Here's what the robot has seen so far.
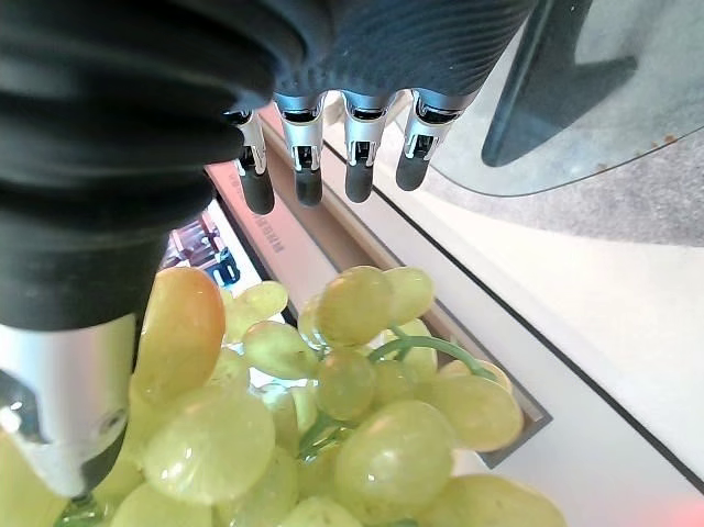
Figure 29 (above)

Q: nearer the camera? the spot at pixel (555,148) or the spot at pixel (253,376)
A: the spot at pixel (253,376)
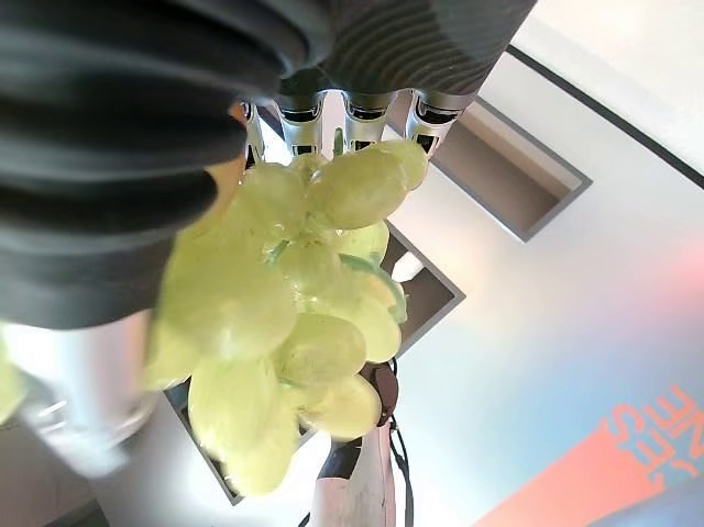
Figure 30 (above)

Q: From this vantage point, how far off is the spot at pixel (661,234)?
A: 43.2 in
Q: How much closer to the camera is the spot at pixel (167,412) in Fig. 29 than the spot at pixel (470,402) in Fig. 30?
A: 42.8 in
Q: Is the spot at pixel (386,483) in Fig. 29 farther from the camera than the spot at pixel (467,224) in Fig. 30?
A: no
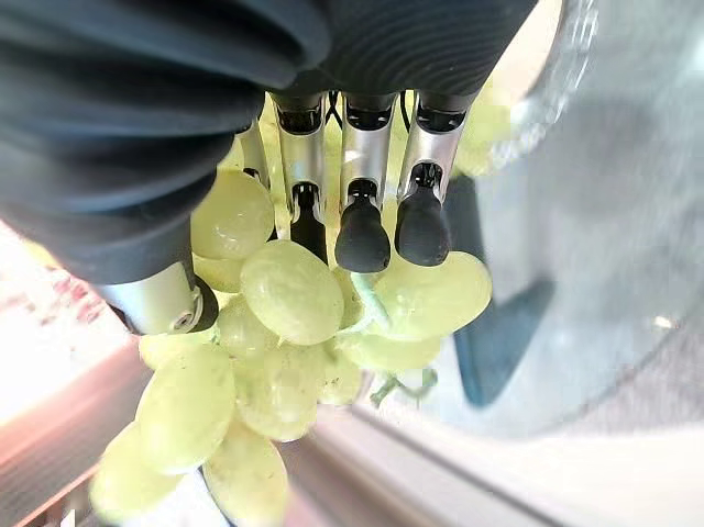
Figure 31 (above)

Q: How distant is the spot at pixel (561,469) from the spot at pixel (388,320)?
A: 51.9 in
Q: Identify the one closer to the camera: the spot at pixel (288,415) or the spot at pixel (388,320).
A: the spot at pixel (288,415)
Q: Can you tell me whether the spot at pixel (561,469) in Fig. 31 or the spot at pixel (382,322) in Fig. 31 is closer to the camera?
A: the spot at pixel (382,322) in Fig. 31
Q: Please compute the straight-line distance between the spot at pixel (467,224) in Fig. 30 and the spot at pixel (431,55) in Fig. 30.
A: 49.5 in
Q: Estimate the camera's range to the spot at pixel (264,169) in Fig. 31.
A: 4.4 in
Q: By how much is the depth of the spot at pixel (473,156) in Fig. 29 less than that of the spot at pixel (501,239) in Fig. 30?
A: 21.3 in
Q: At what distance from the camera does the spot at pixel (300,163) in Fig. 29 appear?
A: 6.2 in
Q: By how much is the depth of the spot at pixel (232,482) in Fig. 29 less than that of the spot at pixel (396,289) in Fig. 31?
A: 2.0 in
